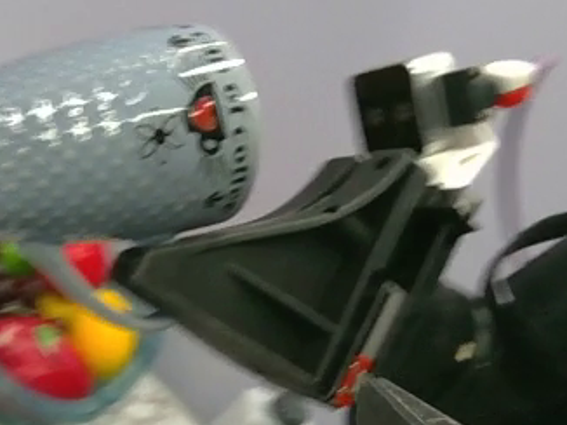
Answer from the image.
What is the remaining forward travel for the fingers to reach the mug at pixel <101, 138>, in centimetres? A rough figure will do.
9 cm.
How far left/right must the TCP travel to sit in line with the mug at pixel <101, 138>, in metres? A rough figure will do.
Left by 0.02 m.
